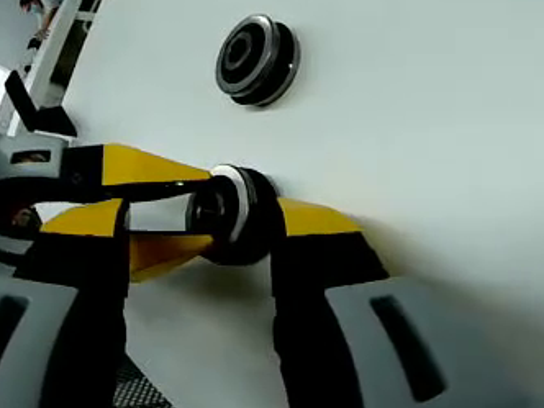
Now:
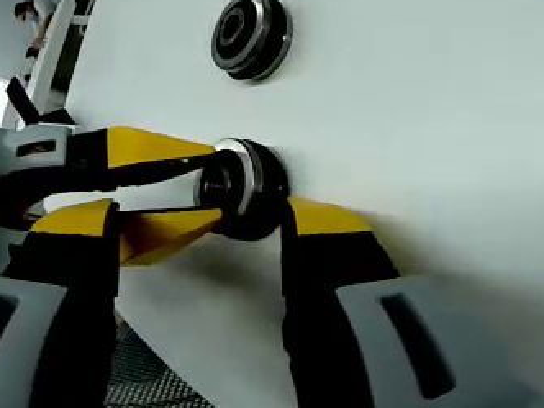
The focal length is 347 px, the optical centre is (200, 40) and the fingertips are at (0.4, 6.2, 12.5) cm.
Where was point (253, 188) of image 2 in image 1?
[246, 216]
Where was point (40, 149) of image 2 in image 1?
[34, 158]
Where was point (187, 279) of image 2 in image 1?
[179, 294]
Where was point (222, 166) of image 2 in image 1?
[216, 191]
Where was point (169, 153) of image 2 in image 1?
[164, 175]
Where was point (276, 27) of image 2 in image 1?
[283, 53]
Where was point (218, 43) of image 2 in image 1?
[223, 66]
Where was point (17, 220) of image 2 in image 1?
[7, 226]
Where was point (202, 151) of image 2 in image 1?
[198, 176]
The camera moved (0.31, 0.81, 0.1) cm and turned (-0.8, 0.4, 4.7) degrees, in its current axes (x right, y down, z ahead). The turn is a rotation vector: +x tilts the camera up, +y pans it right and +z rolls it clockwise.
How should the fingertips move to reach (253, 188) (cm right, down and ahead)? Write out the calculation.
Match in image 1: (246, 216)
Lens distortion: too large to triangulate
Depth ≈ 12.0 cm
Right of the camera ≈ 2.0 cm
Down from the camera ≈ 5.5 cm
From the fingertips = (right, down, depth) - fingertips = (2.0, 5.5, 12.0) - (0.4, 6.2, 12.5) = (1.6, -0.7, -0.5) cm
Between the fingers? yes
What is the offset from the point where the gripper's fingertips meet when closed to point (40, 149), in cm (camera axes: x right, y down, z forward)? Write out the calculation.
Match in image 1: (34, 158)
Lens distortion: too large to triangulate
Depth ≈ 15.2 cm
Right of the camera ≈ -7.9 cm
Down from the camera ≈ 5.4 cm
From the fingertips = (right, down, depth) - fingertips = (-7.9, 5.4, 15.2) - (0.4, 6.2, 12.5) = (-8.3, -0.8, 2.7) cm
Between the fingers? no
